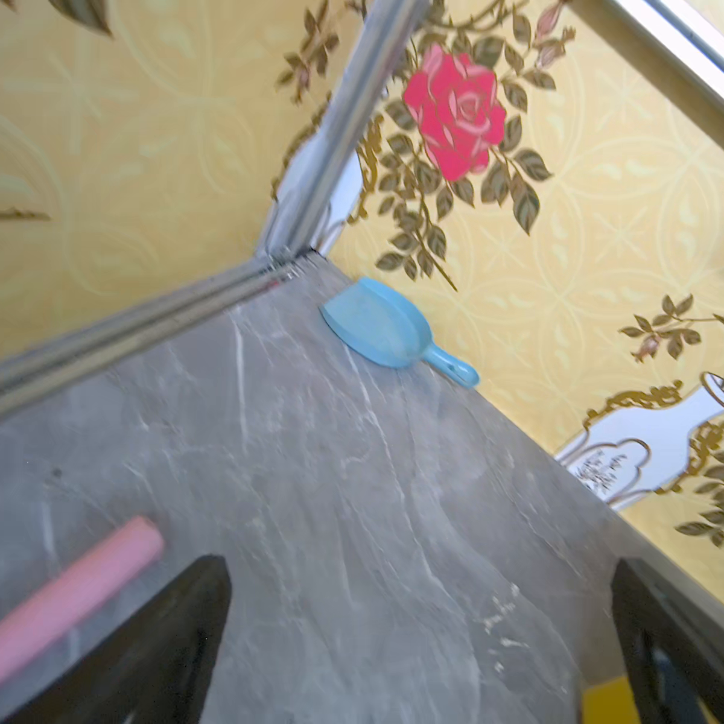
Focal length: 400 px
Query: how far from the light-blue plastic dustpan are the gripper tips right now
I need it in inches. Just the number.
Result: 16.4
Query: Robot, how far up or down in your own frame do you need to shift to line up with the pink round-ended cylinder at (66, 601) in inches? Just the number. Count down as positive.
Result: 3.9
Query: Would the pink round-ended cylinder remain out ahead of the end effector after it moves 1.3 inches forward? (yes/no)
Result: yes
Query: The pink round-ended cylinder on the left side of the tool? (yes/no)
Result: yes
